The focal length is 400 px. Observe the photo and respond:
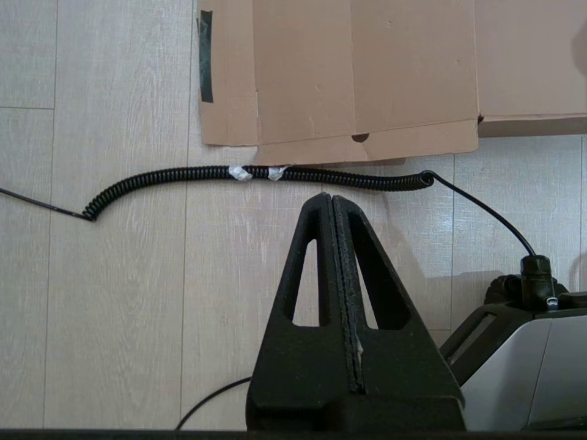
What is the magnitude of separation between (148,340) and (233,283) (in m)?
0.163

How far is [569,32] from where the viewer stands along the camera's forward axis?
61.7 cm

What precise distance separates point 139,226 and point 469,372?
1.631ft

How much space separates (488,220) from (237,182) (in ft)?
1.310

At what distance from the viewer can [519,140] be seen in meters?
0.619

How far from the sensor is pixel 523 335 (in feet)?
1.239

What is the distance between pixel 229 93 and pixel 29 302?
0.458 metres

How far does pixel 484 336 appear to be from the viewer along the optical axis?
407 millimetres

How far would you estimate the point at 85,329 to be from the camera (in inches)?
24.44

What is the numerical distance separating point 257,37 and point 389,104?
23.4cm

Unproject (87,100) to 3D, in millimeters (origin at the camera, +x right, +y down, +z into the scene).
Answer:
(-322, -187, 615)

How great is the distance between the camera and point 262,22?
0.607m

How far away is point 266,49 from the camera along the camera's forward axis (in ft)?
1.989

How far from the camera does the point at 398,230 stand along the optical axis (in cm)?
61.8

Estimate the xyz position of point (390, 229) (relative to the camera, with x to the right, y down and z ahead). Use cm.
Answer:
(15.2, 1.4, 61.8)

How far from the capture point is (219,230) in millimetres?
619

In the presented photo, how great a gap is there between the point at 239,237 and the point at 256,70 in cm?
25.9

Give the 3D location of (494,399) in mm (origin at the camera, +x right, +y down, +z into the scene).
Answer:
(198, 177, 380)
